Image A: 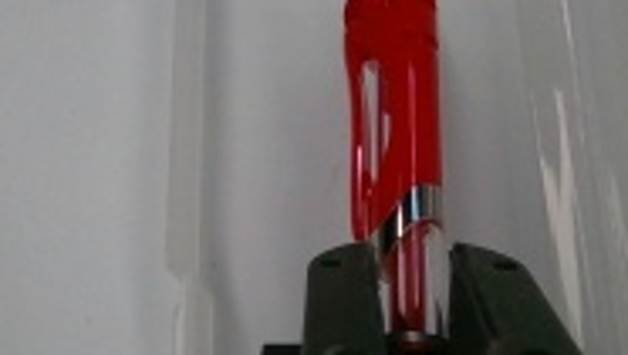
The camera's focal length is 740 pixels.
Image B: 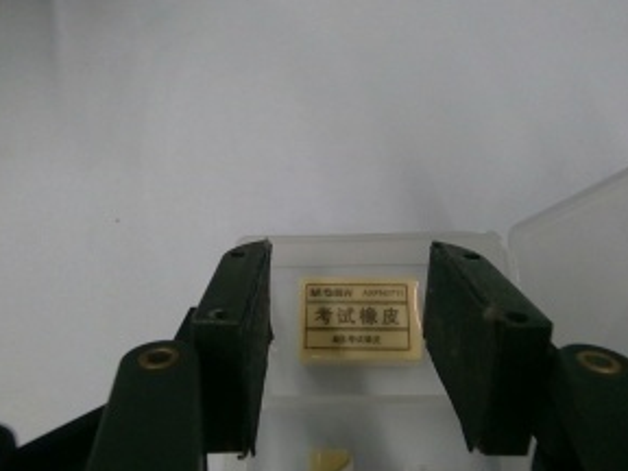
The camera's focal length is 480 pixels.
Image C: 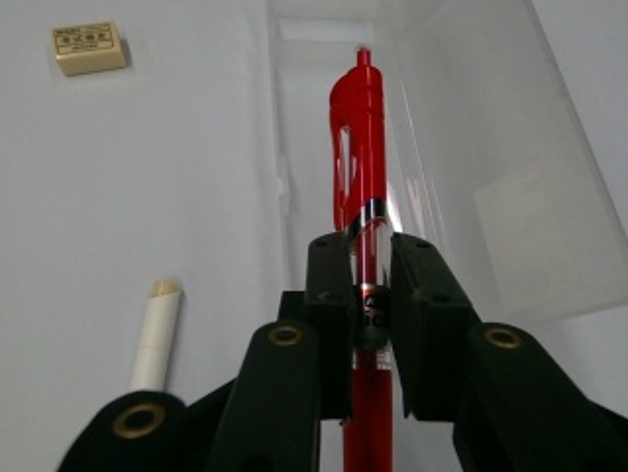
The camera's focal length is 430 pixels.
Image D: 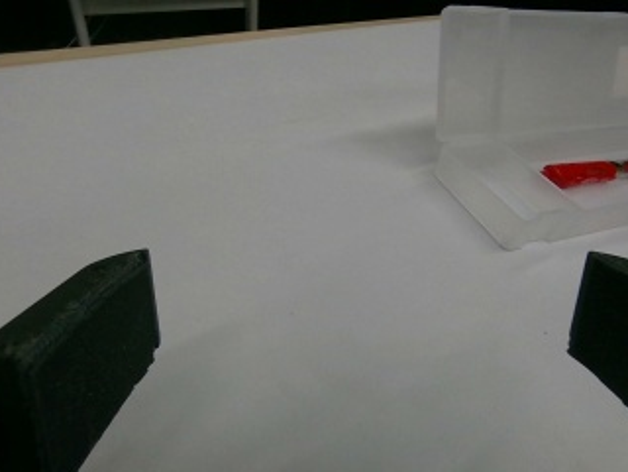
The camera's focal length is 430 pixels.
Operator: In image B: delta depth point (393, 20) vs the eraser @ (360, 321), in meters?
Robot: 0.067 meters
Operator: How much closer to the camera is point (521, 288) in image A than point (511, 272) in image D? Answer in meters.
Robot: 0.118 meters
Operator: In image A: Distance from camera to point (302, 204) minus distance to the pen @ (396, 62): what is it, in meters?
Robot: 0.042 meters
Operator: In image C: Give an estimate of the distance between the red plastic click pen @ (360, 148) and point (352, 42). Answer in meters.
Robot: 0.196 meters
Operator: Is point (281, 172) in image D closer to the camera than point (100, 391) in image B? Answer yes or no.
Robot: no
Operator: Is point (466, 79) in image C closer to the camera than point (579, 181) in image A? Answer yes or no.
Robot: no
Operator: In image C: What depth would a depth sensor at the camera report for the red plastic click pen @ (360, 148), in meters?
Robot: 0.097 meters
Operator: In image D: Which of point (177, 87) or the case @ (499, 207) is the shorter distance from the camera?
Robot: the case @ (499, 207)
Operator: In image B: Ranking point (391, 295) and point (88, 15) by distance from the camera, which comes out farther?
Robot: point (88, 15)
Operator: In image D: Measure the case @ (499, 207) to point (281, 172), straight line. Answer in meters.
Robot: 0.120 meters
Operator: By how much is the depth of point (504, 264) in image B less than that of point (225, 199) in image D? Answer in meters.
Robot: 0.081 meters
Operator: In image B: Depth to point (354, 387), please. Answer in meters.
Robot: 0.132 meters
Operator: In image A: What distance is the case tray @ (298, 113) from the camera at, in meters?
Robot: 0.150 meters
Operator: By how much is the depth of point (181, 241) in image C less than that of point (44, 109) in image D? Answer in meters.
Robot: 0.076 meters
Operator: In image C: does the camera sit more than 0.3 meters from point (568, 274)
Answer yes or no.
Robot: no
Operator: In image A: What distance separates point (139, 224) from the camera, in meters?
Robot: 0.141 meters
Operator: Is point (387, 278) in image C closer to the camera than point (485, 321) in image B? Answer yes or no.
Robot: no
